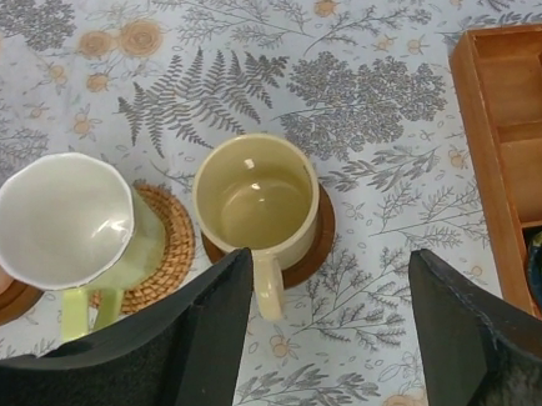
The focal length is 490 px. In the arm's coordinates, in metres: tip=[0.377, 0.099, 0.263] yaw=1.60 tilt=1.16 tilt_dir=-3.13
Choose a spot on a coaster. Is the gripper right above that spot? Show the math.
Coaster: pixel (296, 275)
Spot straight below the gripper: (320, 312)
Gap right in the image ≈ -0.019 m
Gap up in the image ≈ 0.029 m
Image right, in the arm's axes = (cos(yaw), sin(yaw)) = (cos(1.60), sin(1.60)) = (-0.029, 1.000)
Image up, in the arm's axes = (-sin(yaw), cos(yaw)) = (-1.000, -0.029)
Move = gap right · image right + gap up · image up = -0.019 · (-0.029, 1.000) + 0.029 · (-1.000, -0.029) = (-0.028, -0.020) m
Target = tip + move = (0.377, 0.099) + (-0.028, -0.020) = (0.349, 0.079) m
Distance to move = √((-0.028)² + (-0.020)²) = 0.034 m
Lined up (within 0.02 m)? 0.034 ≥ 0.02, so no
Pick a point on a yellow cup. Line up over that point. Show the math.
Yellow cup: pixel (255, 188)
Spot straight below the gripper: (320, 312)
Gap right in the image ≈ -0.054 m
Gap up in the image ≈ 0.099 m
Image right, in the arm's axes = (cos(yaw), sin(yaw)) = (cos(1.60), sin(1.60)) = (-0.029, 1.000)
Image up, in the arm's axes = (-sin(yaw), cos(yaw)) = (-1.000, -0.029)
Move = gap right · image right + gap up · image up = -0.054 · (-0.029, 1.000) + 0.099 · (-1.000, -0.029) = (-0.097, -0.057) m
Target = tip + move = (0.377, 0.099) + (-0.097, -0.057) = (0.280, 0.042) m
Distance to move = √((-0.097)² + (-0.057)²) = 0.113 m
Lined up already (within 0.02 m)? 0.113 ≥ 0.02, so no
